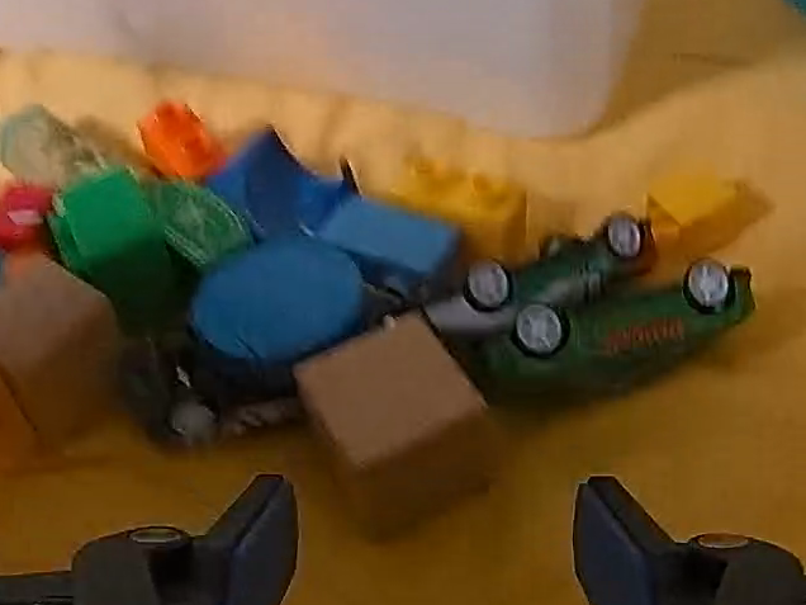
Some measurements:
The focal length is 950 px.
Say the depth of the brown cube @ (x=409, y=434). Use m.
0.16 m, roughly.
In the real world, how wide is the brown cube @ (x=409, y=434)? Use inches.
roughly 1 in
